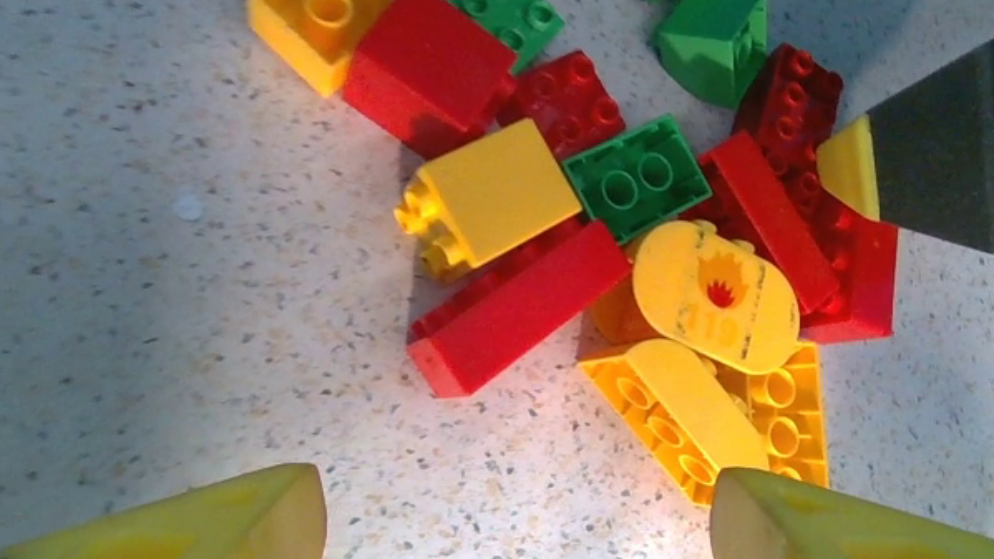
<question>With left and right reversed by mistake, which of the yellow lego seen at [317, 4] or the rounded yellow flame-printed brick seen at [709, 294] would be picked as 'the one on the right'?
A) the rounded yellow flame-printed brick B) the yellow lego</question>
<answer>B</answer>
<question>To approach the rounded yellow flame-printed brick seen at [709, 294] from its side facing away from the gripper, should you come in from the right or left, in the camera's view?
A) left B) right</question>
<answer>B</answer>
<question>If a tag for the gripper must sit beside it facing the yellow lego seen at [317, 4], should it go on the gripper's right or left side?
A) right B) left</question>
<answer>B</answer>
